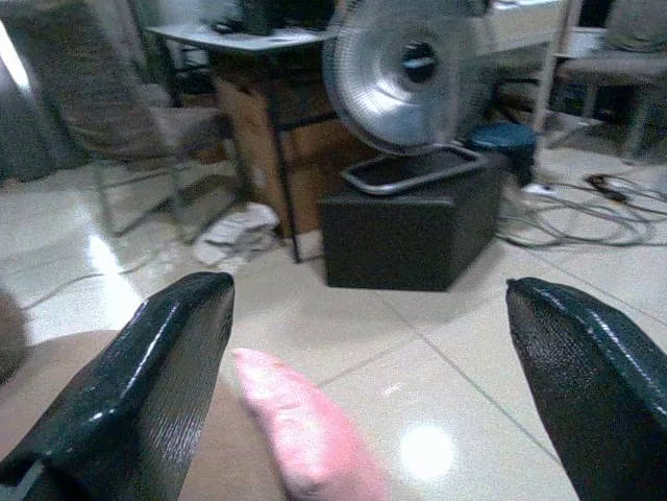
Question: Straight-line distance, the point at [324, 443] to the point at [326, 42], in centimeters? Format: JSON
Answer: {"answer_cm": 91.4}

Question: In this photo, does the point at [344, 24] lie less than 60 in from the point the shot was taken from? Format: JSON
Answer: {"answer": true}

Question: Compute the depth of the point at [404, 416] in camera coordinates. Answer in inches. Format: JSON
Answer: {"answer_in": 36.3}

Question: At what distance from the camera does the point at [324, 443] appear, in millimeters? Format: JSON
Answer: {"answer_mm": 560}

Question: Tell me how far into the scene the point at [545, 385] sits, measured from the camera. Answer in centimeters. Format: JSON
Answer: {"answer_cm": 8.8}

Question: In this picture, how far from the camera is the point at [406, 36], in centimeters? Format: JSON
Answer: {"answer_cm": 103.0}

